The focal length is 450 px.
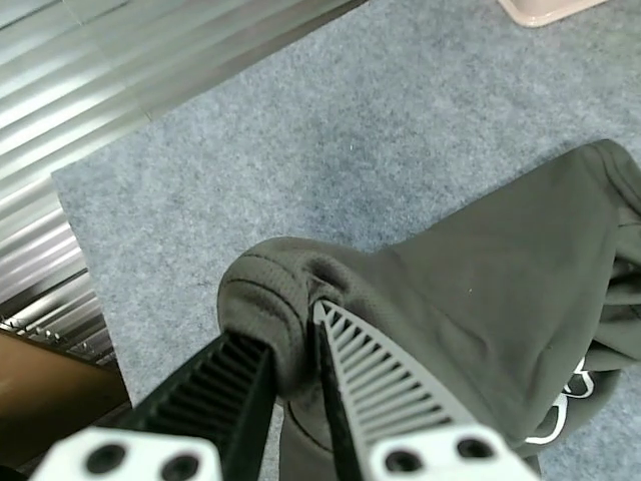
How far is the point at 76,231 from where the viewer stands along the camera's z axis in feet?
1.174

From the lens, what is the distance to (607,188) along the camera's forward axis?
276 mm

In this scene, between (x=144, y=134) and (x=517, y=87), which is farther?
(x=144, y=134)

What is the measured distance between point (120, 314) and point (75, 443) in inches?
10.74

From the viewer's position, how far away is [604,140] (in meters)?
0.294

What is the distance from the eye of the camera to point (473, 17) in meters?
0.377

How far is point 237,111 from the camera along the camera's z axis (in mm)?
380

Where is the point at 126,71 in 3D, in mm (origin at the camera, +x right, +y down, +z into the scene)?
(-167, -146, 392)

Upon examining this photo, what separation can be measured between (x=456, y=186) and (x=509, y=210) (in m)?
0.046

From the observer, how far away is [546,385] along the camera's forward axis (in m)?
0.217

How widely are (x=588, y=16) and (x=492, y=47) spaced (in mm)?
80

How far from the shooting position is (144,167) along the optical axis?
0.372m

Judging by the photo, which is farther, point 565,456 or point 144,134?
point 144,134

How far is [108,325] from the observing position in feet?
1.057

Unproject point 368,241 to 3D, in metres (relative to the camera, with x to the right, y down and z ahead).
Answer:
(0.033, 0.000, 0.314)

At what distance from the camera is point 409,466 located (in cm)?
7.3

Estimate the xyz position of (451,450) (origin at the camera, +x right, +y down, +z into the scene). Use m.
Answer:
(0.021, 0.033, 0.073)

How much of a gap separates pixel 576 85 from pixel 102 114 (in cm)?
38.6

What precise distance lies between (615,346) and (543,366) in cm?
4.5

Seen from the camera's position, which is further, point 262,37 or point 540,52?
point 262,37

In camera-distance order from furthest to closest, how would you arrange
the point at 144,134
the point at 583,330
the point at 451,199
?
1. the point at 144,134
2. the point at 451,199
3. the point at 583,330

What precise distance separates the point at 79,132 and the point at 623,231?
42.1cm

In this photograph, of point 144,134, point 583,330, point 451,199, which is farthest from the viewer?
point 144,134
